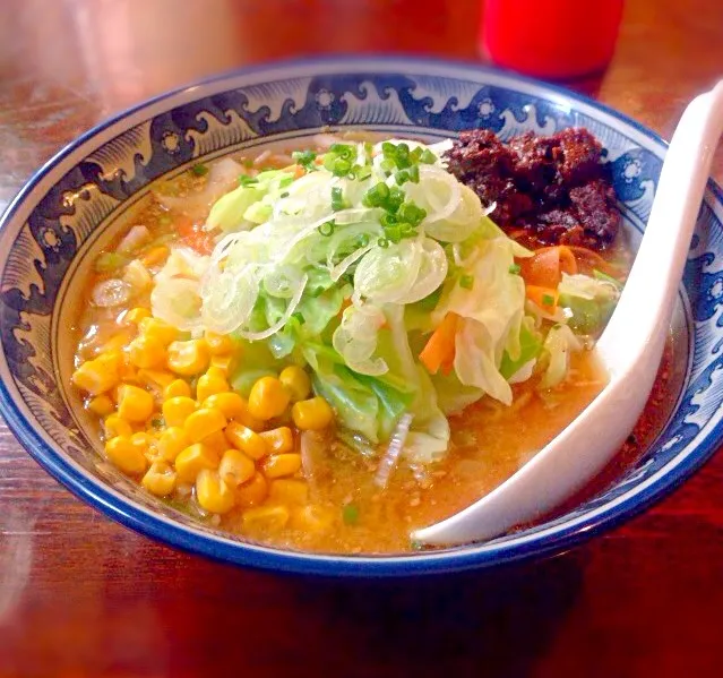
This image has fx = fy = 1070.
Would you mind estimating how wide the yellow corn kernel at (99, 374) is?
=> 9 mm
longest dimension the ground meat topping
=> 54 mm
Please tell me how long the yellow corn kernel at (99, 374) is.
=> 13 mm
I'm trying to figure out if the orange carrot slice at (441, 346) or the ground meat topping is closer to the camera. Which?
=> The orange carrot slice
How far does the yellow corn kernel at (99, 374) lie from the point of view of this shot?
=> 272 mm
